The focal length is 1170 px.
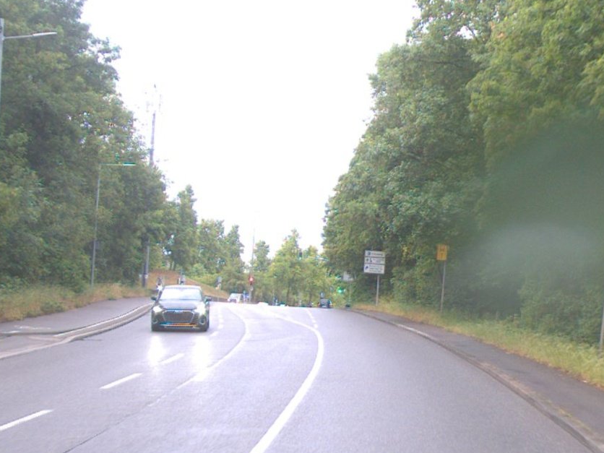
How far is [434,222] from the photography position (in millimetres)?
47883

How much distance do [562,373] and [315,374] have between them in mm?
4418

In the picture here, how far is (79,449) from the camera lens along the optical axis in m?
11.2

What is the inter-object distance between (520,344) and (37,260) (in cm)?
2898

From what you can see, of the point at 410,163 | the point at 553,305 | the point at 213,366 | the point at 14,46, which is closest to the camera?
the point at 213,366

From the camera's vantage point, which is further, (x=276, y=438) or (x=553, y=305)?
(x=553, y=305)

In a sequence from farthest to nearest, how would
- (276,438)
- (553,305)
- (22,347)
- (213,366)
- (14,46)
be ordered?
(14,46), (553,305), (22,347), (213,366), (276,438)

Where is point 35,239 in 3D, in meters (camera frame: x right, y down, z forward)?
(-9.82, 0.50, 45.19)

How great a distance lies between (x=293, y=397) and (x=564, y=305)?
15945 mm

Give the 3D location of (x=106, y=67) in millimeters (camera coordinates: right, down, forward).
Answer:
(-8921, -6977, 56112)

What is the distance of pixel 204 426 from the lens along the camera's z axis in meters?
13.0

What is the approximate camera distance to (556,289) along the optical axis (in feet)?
110

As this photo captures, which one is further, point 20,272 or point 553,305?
point 20,272

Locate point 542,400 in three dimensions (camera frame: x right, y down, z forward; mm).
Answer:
(3198, 2203, 15218)

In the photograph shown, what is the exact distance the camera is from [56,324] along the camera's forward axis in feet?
126

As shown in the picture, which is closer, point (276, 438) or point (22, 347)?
point (276, 438)

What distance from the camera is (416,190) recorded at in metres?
49.7

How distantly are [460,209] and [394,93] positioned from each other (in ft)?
51.2

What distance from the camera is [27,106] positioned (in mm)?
59009

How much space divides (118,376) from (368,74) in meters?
55.7

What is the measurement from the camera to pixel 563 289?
29.7 metres

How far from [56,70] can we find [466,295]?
19.1 metres

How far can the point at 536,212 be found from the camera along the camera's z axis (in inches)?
1060
